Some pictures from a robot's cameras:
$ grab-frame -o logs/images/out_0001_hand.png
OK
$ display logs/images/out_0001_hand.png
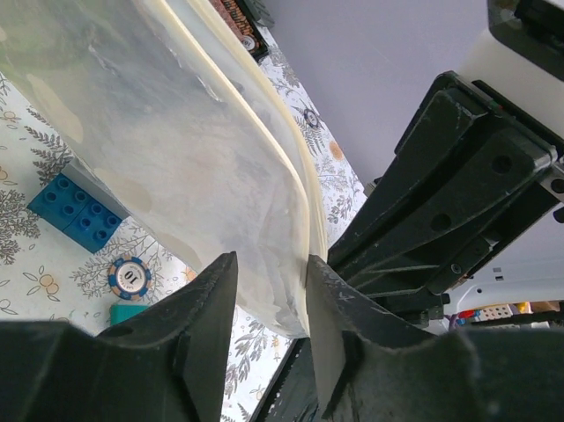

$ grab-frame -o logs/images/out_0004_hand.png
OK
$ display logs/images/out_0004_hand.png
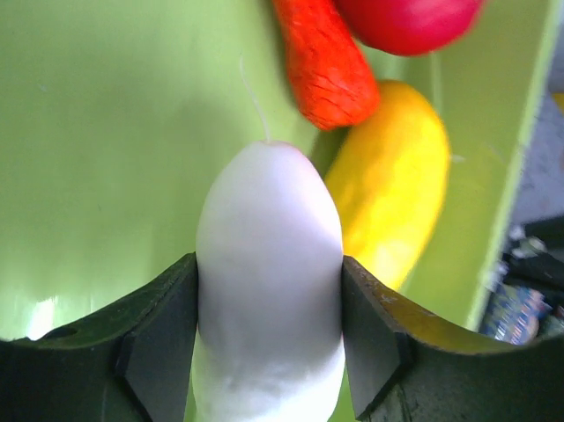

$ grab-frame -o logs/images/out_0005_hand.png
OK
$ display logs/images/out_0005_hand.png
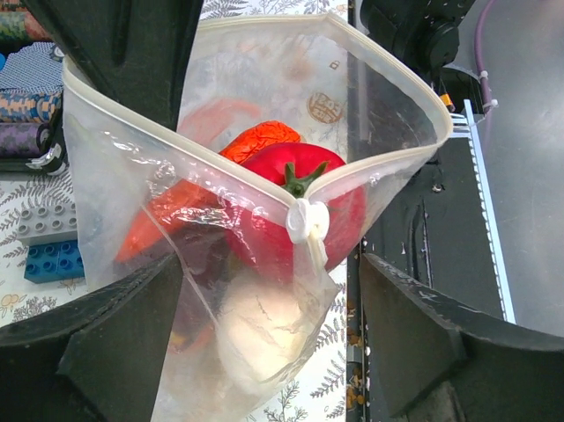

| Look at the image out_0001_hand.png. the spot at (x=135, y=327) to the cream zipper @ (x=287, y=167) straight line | 3.0 inches. |
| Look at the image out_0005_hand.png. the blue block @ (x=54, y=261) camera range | 13.9 inches. |
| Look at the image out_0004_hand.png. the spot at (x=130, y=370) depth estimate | 2.8 inches. |
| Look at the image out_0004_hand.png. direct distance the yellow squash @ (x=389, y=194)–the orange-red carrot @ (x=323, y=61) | 2.7 inches. |
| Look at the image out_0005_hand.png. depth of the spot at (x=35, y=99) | 16.4 inches. |
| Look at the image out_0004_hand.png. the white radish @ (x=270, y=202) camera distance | 4.6 inches. |
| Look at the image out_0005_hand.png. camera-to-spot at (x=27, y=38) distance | 19.3 inches. |
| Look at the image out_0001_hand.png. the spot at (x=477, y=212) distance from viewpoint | 6.2 inches. |
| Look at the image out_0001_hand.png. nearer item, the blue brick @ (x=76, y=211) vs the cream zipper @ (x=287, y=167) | The cream zipper. |
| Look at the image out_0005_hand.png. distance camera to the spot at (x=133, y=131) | 5.1 inches. |
